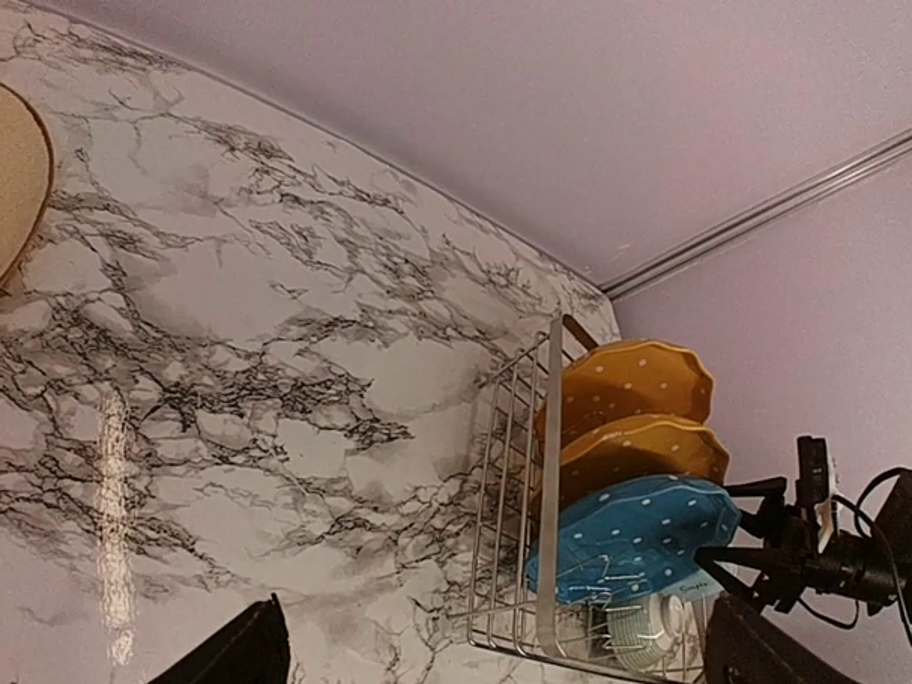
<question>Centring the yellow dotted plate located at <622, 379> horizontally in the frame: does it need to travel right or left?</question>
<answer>left</answer>
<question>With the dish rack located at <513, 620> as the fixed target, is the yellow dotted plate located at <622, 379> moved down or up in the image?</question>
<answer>down</answer>
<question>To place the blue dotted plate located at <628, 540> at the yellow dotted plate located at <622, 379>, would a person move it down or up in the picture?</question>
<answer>up</answer>
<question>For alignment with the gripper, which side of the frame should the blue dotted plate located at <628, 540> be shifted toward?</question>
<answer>left</answer>
